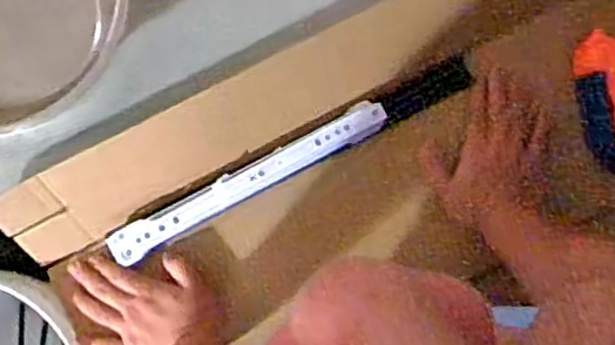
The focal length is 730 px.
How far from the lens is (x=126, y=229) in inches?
28.49

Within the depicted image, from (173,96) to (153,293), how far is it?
0.637 feet

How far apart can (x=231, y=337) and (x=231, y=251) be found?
3.48 inches

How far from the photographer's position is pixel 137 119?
2.320ft

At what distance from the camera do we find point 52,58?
0.76 metres

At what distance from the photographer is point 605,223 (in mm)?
726

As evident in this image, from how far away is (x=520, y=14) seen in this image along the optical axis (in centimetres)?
73.3

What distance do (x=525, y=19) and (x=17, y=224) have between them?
53.8 cm

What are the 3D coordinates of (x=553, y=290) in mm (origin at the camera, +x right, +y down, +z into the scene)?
(248, 119, 735)

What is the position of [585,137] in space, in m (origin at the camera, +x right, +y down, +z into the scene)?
(0.277, -0.035, 0.729)

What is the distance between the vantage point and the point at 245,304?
758 millimetres

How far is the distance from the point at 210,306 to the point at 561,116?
0.40 metres

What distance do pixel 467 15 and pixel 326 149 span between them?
19.7 centimetres

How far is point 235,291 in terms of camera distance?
2.482 feet

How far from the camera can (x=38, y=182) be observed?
0.69m

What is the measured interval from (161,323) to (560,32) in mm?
486

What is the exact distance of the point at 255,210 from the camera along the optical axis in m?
0.76

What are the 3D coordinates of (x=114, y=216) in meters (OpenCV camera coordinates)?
(-0.195, 0.044, 0.733)
